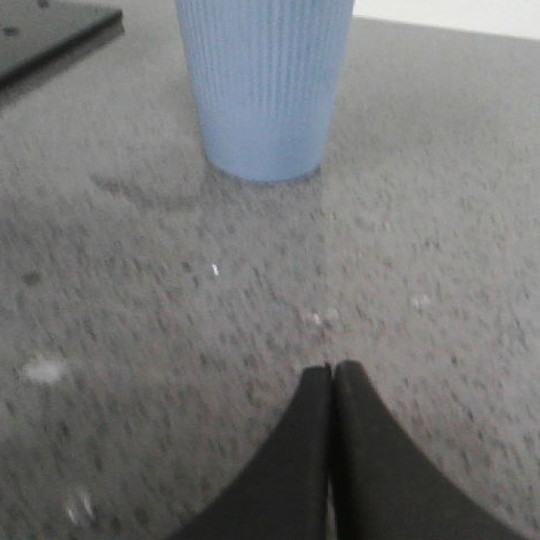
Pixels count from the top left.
to get to the light blue ribbed cup at pixel column 264, row 52, which way does the gripper go and how far on each axis
Report lengths in cm. To get to the light blue ribbed cup at pixel column 264, row 52: 2.5 centimetres to the left, 6.8 centimetres up and 12.5 centimetres forward.
